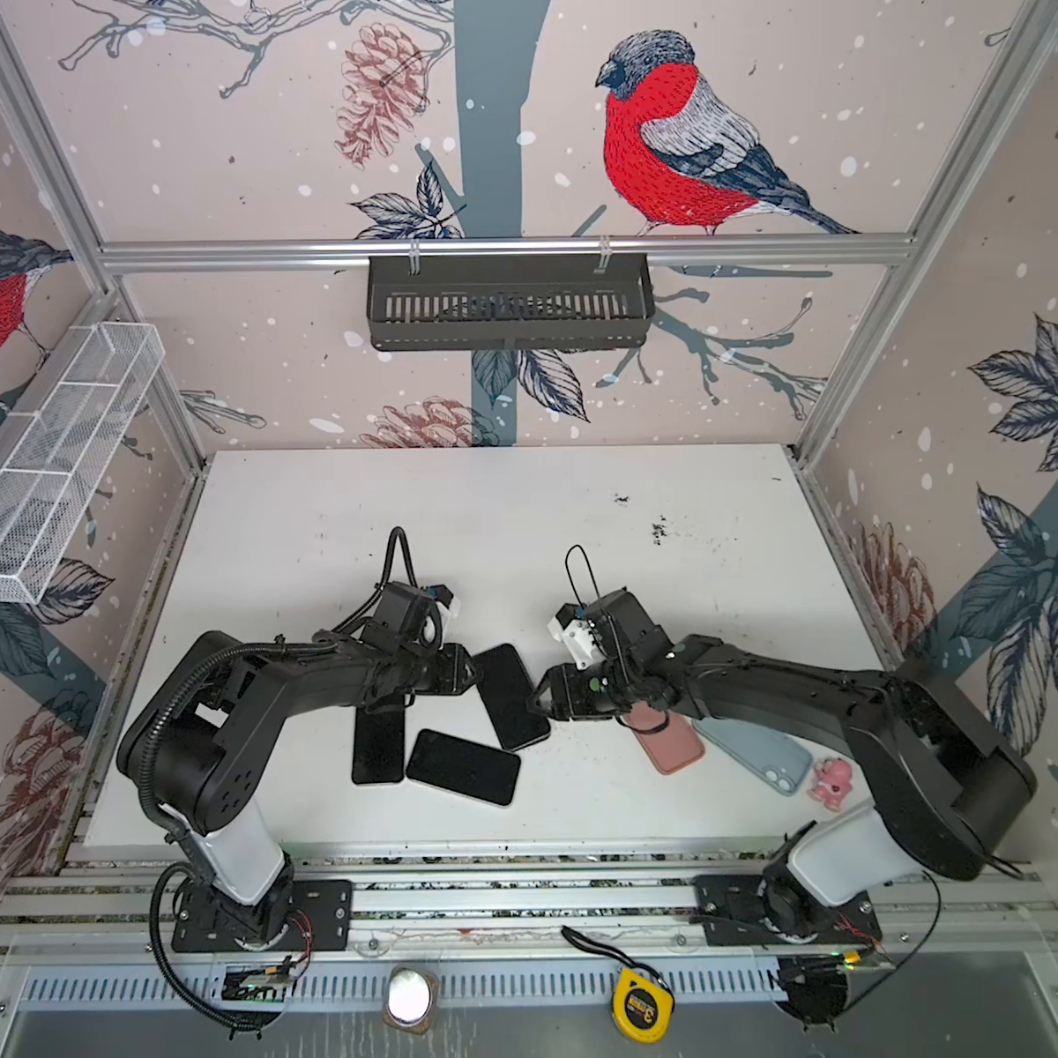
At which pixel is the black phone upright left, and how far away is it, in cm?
(379, 734), 88.0 cm
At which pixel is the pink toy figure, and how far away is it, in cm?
(831, 791), 81.3 cm
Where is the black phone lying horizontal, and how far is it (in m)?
(482, 773), 0.848 m
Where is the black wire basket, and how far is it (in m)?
(413, 303), 0.958 m
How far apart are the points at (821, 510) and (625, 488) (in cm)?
37.4
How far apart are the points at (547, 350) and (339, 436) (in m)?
0.434
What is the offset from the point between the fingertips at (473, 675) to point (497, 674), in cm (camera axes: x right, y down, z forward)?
3.6, -0.2, 0.4
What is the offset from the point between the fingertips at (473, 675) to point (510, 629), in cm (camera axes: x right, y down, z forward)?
5.9, -5.9, 5.2
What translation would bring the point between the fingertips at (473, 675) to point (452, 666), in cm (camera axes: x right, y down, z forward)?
-2.7, -3.7, -10.0
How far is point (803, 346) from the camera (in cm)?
108.3
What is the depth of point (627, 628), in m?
0.716
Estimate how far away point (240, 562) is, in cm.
108.4
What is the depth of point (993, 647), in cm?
82.3
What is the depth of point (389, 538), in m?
0.812
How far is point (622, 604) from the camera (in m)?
0.730
